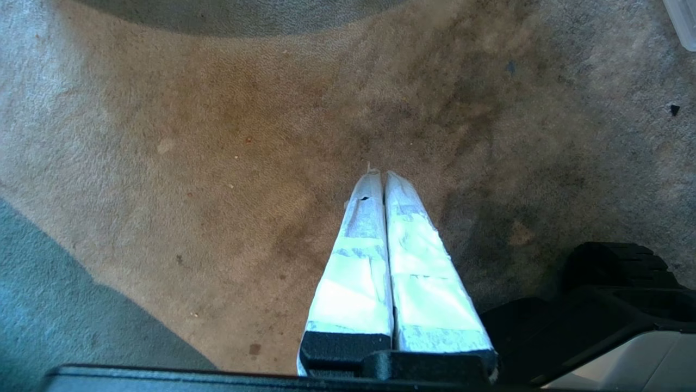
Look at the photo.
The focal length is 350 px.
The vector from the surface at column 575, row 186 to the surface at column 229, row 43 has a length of 527 millimeters.
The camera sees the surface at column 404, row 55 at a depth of 473 millimeters.
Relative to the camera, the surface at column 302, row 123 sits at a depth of 497 millimeters.
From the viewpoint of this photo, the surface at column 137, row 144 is 510 millimeters away.
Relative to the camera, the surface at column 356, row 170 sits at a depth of 508 millimeters.
